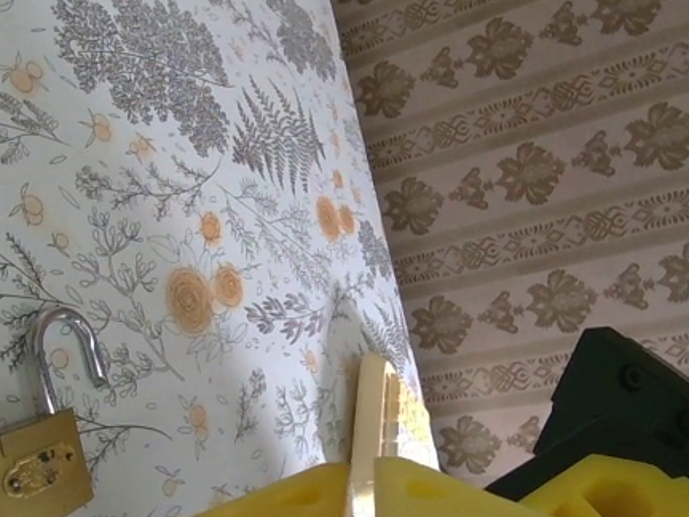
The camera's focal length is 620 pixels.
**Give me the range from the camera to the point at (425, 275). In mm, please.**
721 mm.

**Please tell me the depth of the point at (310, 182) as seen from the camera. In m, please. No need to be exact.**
0.54 m.

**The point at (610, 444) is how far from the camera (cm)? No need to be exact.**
12 cm.

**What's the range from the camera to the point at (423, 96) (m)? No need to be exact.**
0.71 m.

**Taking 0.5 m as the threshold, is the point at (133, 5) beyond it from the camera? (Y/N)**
N.

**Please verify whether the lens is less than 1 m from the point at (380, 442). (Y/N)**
Y.

